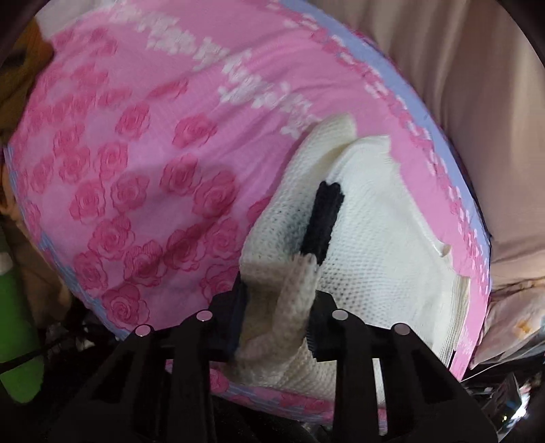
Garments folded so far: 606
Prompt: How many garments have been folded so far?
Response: 606 garments

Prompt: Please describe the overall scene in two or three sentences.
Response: A cream-coloured garment with dark trim lies partly folded on a pink cloth patterned with roses. The dark fingers of a gripper extend into view from the bottom edge. Darker, cluttered surroundings are visible around the edges of the cloth.

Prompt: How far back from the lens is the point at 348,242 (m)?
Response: 0.158

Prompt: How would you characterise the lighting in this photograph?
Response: Rather dim and uneven

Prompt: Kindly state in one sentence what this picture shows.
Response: The picture shows a gripper positioned at a pale, partly folded garment on a floral pink cloth.

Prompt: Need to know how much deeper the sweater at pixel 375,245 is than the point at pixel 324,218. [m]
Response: 0.063

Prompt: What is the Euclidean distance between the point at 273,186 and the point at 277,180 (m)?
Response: 0.007

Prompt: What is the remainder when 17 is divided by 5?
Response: 2

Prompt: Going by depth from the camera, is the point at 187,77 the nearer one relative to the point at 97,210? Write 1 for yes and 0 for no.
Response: 0

